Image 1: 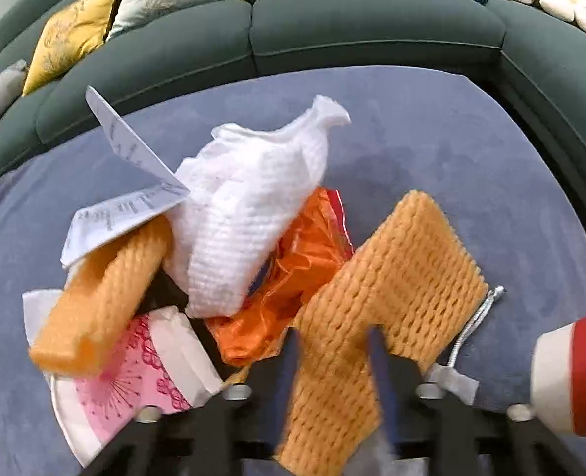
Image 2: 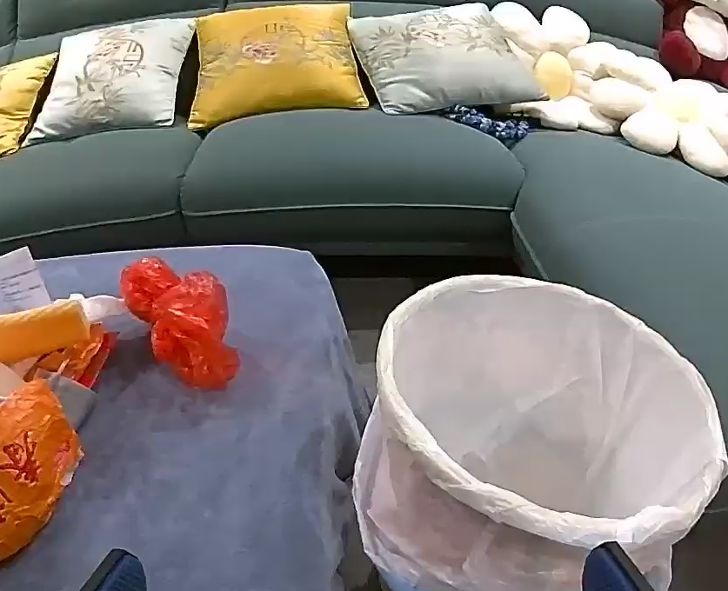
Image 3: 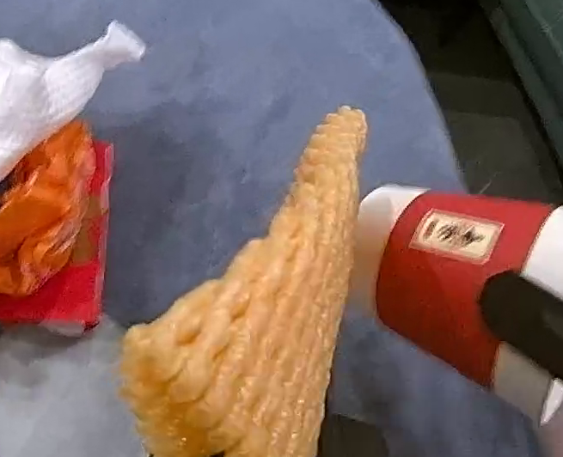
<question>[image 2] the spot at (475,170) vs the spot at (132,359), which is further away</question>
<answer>spot at (475,170)</answer>
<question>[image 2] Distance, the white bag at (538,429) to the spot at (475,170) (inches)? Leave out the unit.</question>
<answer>28.3</answer>
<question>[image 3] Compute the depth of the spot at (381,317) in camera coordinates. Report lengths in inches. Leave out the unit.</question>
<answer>6.9</answer>
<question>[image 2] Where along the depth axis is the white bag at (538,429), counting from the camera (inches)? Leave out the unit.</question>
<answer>18.5</answer>
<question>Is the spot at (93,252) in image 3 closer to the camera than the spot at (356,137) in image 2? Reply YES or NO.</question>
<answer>YES</answer>
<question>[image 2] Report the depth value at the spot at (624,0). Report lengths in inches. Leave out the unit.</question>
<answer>57.3</answer>
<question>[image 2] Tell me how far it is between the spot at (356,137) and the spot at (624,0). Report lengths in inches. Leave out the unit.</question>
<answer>45.4</answer>
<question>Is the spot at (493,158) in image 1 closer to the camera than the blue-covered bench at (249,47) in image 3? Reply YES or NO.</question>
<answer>YES</answer>
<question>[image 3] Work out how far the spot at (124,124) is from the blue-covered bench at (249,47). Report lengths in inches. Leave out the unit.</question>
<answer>3.8</answer>
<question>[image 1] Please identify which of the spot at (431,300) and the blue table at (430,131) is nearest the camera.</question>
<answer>spot at (431,300)</answer>
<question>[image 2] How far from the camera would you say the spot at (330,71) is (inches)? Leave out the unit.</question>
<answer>49.5</answer>
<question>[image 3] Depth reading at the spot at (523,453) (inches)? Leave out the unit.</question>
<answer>8.4</answer>
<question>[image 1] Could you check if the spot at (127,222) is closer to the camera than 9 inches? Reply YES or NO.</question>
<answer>YES</answer>
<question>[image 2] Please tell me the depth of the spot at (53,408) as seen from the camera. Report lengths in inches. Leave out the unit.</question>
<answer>13.3</answer>
